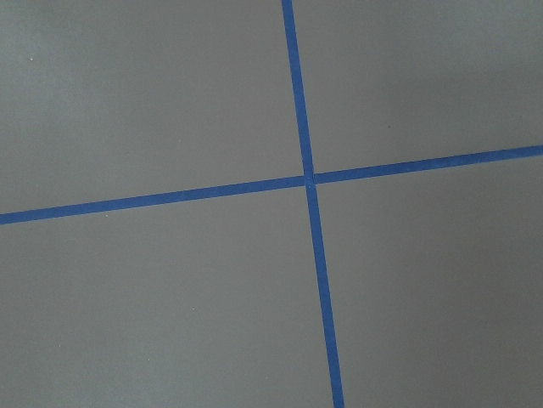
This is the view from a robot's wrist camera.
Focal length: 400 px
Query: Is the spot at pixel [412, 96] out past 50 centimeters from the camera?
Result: No.
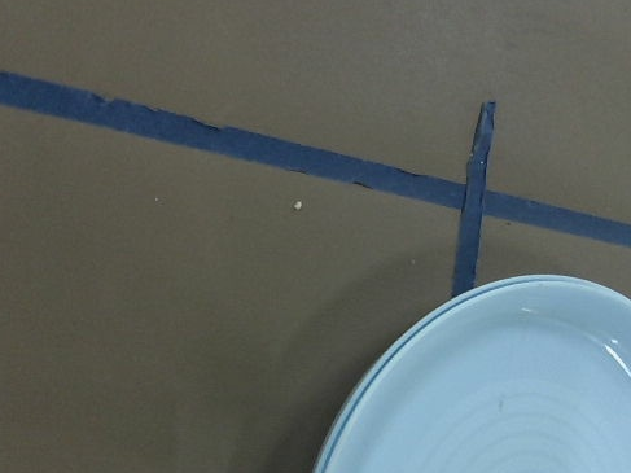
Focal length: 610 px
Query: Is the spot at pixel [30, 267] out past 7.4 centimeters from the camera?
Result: Yes.
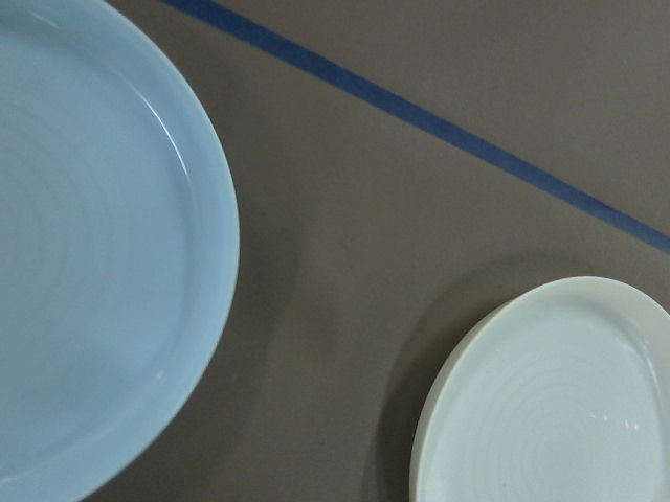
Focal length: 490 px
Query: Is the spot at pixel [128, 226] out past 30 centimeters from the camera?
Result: No.
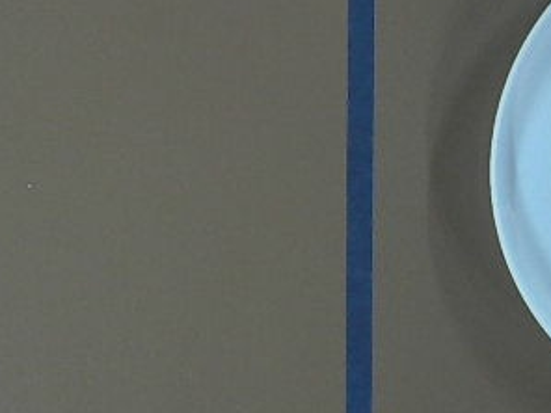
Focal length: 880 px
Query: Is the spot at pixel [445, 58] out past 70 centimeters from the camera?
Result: No.
